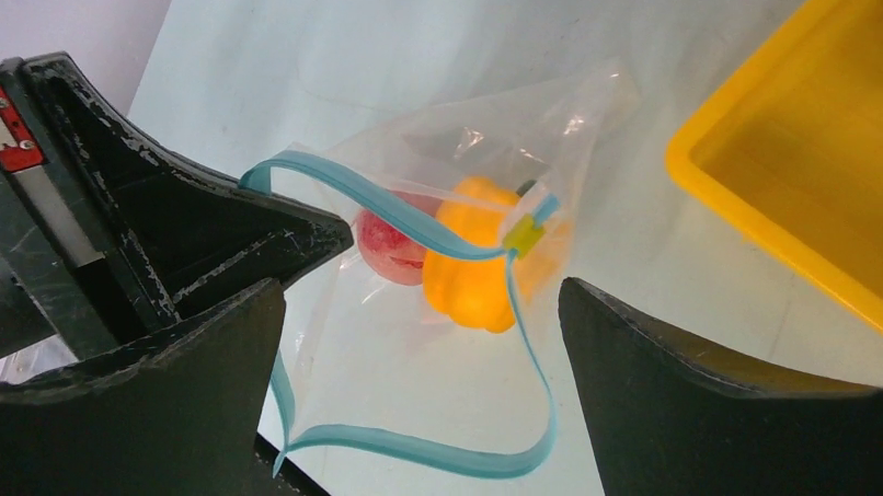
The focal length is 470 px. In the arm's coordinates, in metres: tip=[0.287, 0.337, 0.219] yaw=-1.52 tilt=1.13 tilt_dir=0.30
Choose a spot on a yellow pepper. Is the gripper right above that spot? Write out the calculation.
Yellow pepper: at (461, 283)
Going straight down, the gripper lands at: (558, 308)
Error right in the image ≈ -0.033 m
Error up in the image ≈ 0.012 m
Image right, in the arm's axes = (cos(yaw), sin(yaw)) = (cos(-1.52), sin(-1.52)) = (0.051, -0.999)
Image up, in the arm's axes = (-sin(yaw), cos(yaw)) = (0.999, 0.051)
Move = error right × image right + error up × image up = -0.033 × (0.051, -0.999) + 0.012 × (0.999, 0.051) = (0.010, 0.034) m
Target = tip + move = (0.287, 0.337) + (0.010, 0.034) = (0.297, 0.371) m
Distance to move = √(0.010² + 0.034²) = 0.035 m
Lined up (within 0.02 m)? 0.035 ≥ 0.02, so no
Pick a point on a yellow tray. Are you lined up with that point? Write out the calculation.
Yellow tray: at (775, 156)
Going straight down, the gripper lands at: (558, 308)
Error right in the image ≈ 0.133 m
Error up in the image ≈ 0.087 m
Image right, in the arm's axes = (cos(yaw), sin(yaw)) = (cos(-1.52), sin(-1.52)) = (0.051, -0.999)
Image up, in the arm's axes = (-sin(yaw), cos(yaw)) = (0.999, 0.051)
Move = error right × image right + error up × image up = 0.133 × (0.051, -0.999) + 0.087 × (0.999, 0.051) = (0.094, -0.128) m
Target = tip + move = (0.287, 0.337) + (0.094, -0.128) = (0.381, 0.209) m
Distance to move = √(0.094² + (-0.128)²) = 0.159 m
Lined up (within 0.02 m)? 0.159 ≥ 0.02, so no
